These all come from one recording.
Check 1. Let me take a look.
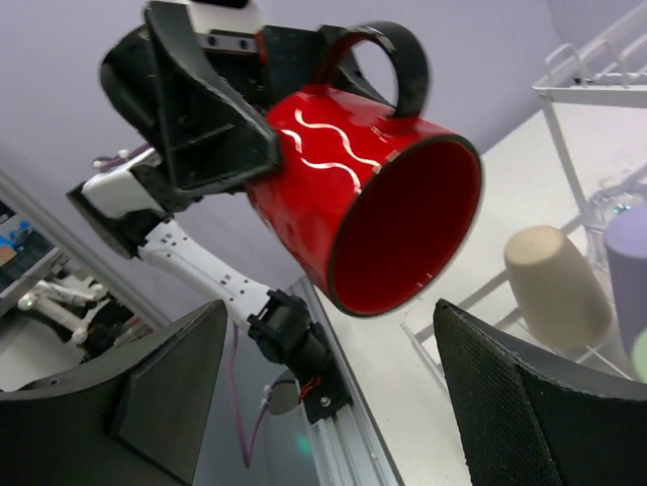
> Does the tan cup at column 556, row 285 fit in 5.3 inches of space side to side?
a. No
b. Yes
b. Yes
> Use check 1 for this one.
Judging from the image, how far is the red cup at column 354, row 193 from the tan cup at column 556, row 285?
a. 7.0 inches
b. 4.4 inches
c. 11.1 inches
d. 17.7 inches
c. 11.1 inches
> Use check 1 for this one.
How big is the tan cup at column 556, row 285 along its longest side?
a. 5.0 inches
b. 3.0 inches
a. 5.0 inches
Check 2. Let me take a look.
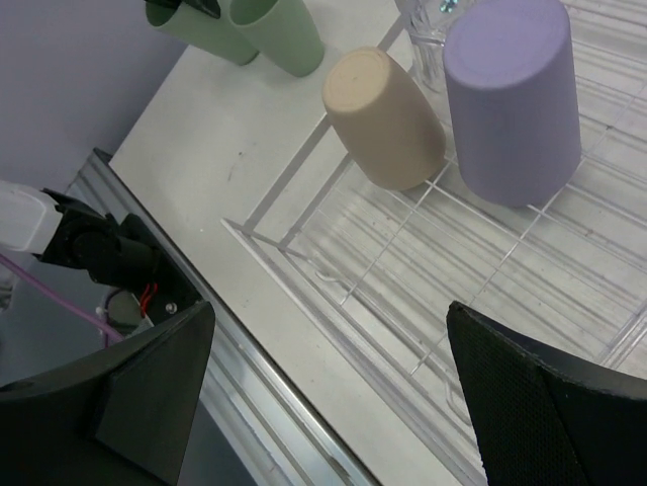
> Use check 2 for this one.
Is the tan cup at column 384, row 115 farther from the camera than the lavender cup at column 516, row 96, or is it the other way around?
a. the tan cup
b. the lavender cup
a. the tan cup
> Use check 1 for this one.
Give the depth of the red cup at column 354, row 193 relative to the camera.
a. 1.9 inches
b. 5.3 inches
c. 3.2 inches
b. 5.3 inches
